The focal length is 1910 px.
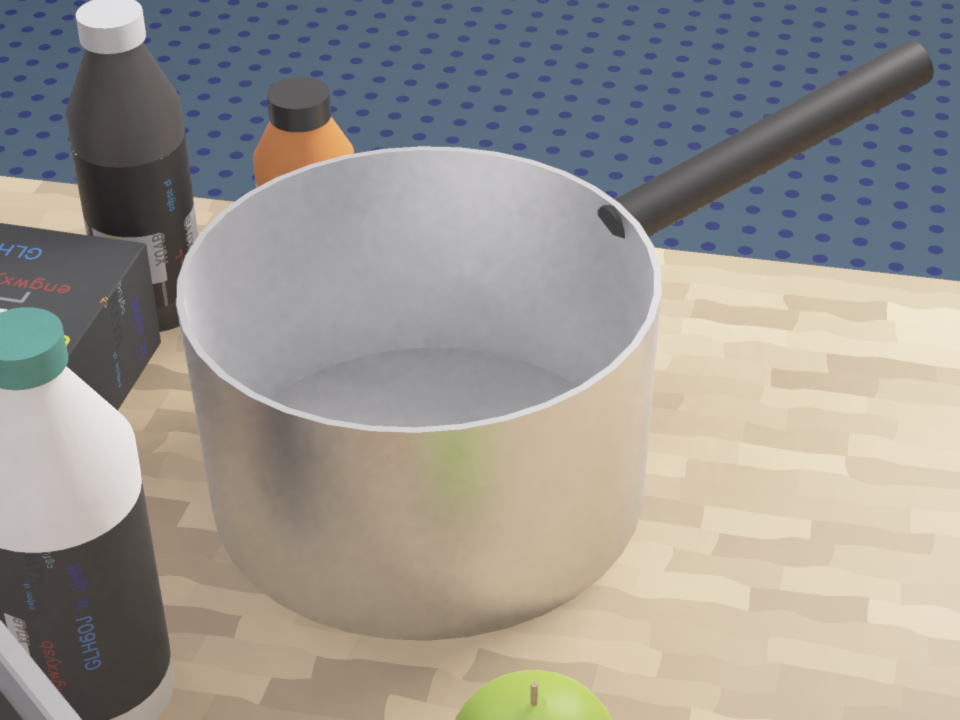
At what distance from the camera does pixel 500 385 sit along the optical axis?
35.74 inches

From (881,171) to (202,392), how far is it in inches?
60.72

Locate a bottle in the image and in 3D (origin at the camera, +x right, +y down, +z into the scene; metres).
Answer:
[131,146], at (-0.161, -0.099, 0.884)

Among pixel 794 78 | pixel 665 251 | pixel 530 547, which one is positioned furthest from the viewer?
pixel 794 78

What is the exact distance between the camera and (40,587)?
2.250ft

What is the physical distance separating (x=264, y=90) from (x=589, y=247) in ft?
5.072

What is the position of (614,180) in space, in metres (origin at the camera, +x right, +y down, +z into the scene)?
(0.153, -0.204, 2.174)

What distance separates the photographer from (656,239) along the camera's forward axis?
6.825 feet

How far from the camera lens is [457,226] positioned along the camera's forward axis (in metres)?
0.889

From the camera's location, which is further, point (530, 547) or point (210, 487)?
point (210, 487)

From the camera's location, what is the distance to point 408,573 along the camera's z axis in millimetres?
760

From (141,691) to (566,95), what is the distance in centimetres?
166.5

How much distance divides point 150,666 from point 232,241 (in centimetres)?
19.8

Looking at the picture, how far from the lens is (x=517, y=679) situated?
692 millimetres

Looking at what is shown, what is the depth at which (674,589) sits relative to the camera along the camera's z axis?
80.6cm

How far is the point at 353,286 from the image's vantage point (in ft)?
2.958

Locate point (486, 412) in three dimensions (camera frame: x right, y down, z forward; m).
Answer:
(0.003, 0.025, 0.892)

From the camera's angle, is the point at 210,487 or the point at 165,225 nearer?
the point at 210,487
